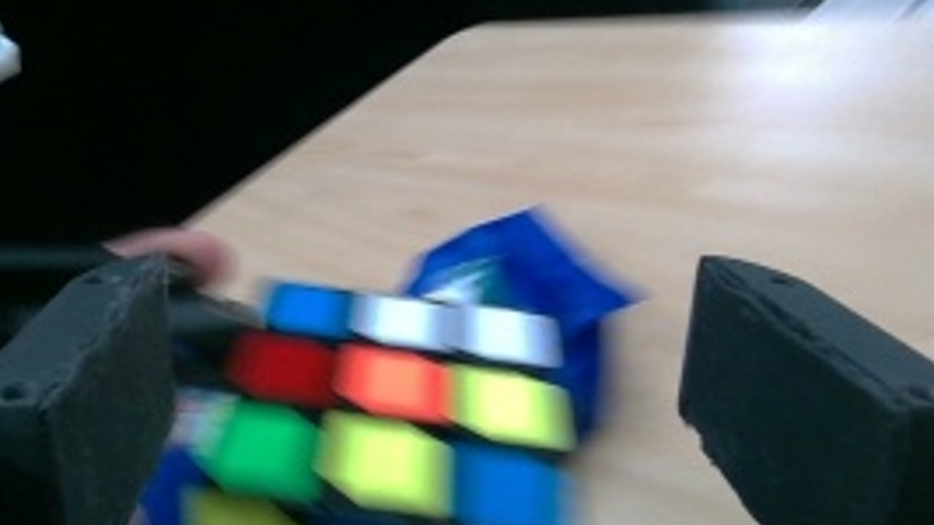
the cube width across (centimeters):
2
